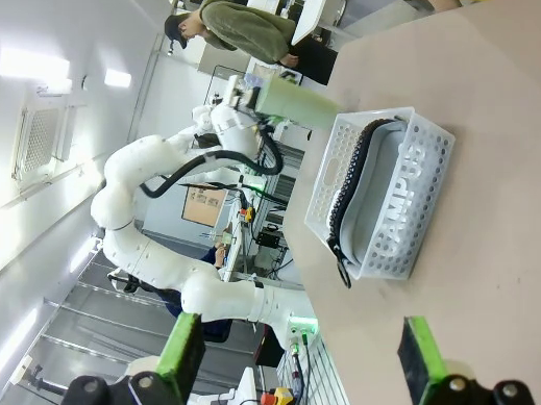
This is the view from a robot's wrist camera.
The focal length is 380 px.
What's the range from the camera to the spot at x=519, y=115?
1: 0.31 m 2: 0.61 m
1
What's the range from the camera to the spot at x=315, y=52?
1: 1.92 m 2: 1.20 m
1
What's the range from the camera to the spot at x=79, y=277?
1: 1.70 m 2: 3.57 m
2
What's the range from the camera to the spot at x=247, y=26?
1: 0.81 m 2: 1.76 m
2
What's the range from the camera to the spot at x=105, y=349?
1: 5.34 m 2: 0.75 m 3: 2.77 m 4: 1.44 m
3
